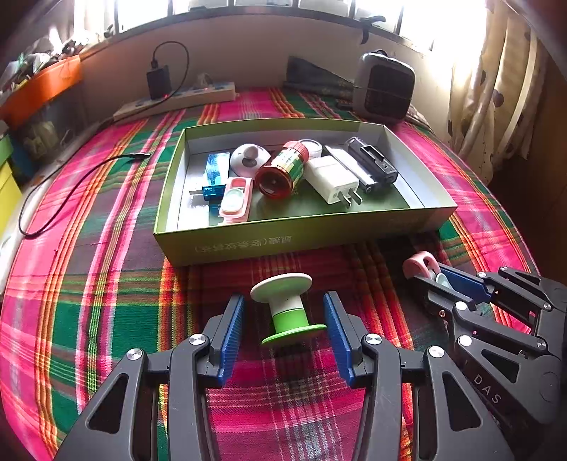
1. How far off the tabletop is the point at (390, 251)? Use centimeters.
0.0
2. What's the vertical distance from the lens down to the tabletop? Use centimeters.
12.7
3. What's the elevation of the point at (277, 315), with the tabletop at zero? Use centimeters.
1.9
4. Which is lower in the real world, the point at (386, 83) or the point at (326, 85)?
point at (326, 85)
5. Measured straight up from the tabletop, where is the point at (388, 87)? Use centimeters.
7.6
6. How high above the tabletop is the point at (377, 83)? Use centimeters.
7.8
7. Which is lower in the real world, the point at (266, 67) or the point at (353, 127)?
point at (353, 127)
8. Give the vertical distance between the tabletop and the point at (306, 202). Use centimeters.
0.0
